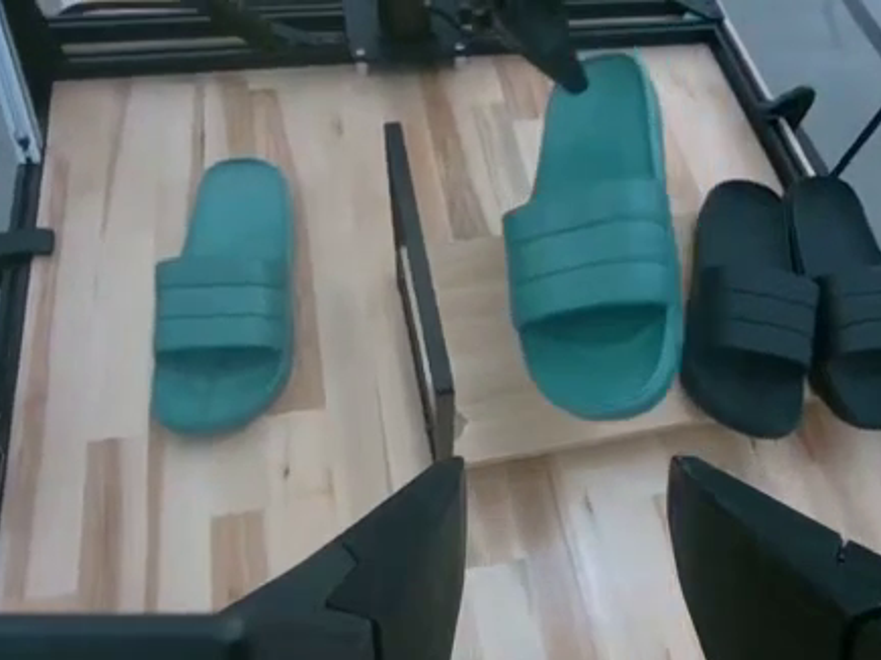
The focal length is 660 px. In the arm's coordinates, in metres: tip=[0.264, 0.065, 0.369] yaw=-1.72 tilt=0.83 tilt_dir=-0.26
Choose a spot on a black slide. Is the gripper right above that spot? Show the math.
Black slide: at (750, 326)
Going straight down, the gripper lands at: (458, 645)
Error right in the picture ≈ 0.205 m
Error up in the picture ≈ 0.214 m
Picture right, in the arm's axes = (cos(yaw), sin(yaw)) = (cos(-1.72), sin(-1.72)) = (-0.149, -0.989)
Picture up, in the arm's axes = (-sin(yaw), cos(yaw)) = (0.989, -0.149)
Move = error right × picture right + error up × picture up = 0.205 × (-0.149, -0.989) + 0.214 × (0.989, -0.149) = (0.181, -0.235) m
Goal = tip + move = (0.264, 0.065) + (0.181, -0.235) = (0.445, -0.170) m
Length of the move = √(0.181² + (-0.235)²) = 0.297 m
Lined up (within 0.02 m)? 0.297 ≥ 0.02, so no
